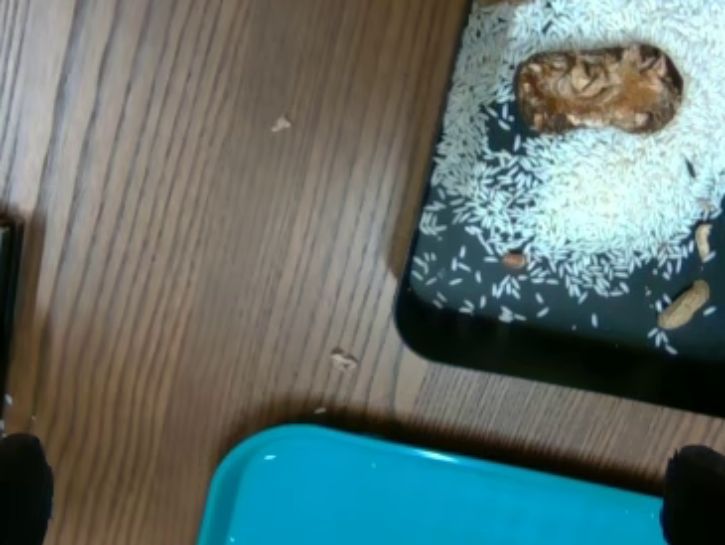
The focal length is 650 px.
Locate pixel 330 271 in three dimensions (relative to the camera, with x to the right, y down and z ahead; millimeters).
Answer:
(-15, -1, 307)

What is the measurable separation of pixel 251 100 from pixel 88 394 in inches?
6.77

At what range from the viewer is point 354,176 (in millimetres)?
292

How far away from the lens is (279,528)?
0.35m

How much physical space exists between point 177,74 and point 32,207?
9.5 cm

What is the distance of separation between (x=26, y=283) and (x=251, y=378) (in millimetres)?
118

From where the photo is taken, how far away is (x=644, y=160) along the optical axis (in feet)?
0.93

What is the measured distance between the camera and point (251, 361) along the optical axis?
32.3 cm

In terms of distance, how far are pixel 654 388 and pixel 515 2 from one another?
7.41 inches

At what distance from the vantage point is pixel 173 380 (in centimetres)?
32.7

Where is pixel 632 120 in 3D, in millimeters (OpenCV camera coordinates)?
(112, -63, 265)

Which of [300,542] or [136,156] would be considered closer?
[136,156]

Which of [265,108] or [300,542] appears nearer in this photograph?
[265,108]

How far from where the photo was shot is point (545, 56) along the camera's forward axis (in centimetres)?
26.7

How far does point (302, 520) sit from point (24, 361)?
0.17 m

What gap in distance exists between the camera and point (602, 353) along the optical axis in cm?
31.3

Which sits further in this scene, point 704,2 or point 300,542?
point 300,542

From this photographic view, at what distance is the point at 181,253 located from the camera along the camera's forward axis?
0.30m

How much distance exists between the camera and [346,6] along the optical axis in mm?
269

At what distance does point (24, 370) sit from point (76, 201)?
0.10m

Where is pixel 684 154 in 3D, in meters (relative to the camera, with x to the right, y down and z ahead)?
(0.142, -0.052, 0.282)

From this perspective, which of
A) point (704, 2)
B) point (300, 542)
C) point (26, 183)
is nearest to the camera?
point (704, 2)

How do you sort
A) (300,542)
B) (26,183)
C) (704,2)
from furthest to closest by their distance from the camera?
(300,542)
(26,183)
(704,2)
